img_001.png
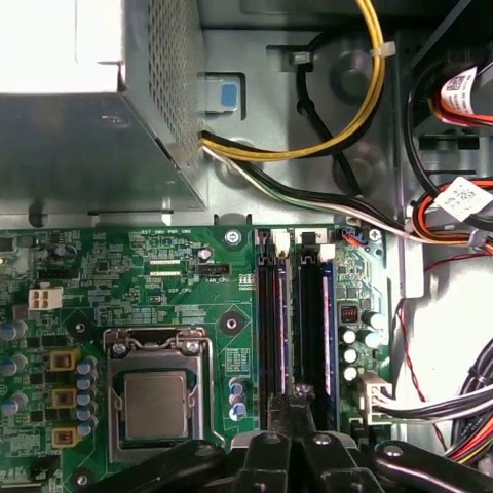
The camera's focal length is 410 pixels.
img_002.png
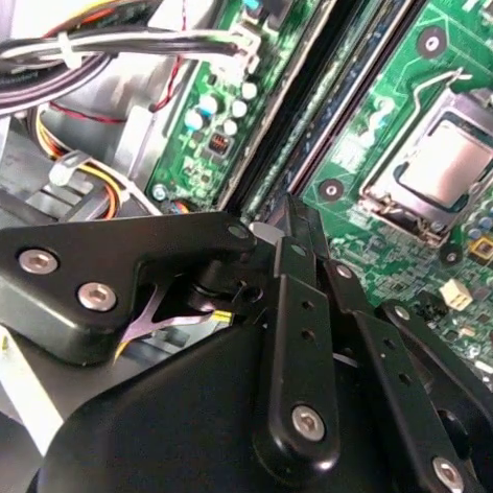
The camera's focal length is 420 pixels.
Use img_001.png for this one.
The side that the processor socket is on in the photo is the left.
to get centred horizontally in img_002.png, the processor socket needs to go left.
